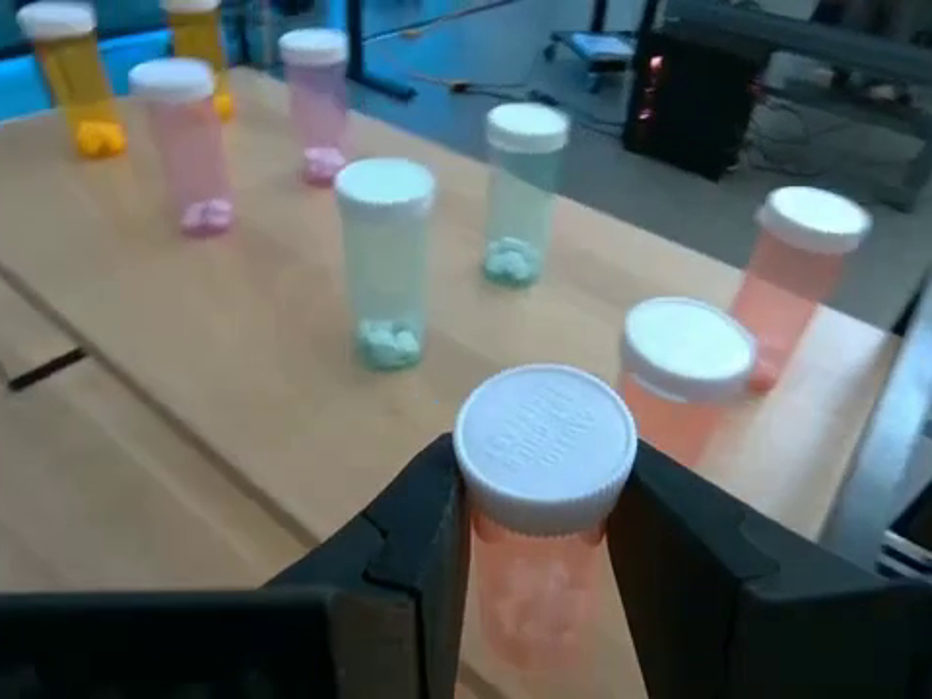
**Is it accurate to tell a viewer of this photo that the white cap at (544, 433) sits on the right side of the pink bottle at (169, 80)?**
yes

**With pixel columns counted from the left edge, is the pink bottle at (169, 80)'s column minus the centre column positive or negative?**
negative

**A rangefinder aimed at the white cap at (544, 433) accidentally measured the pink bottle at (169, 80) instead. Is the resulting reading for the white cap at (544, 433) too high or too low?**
too high

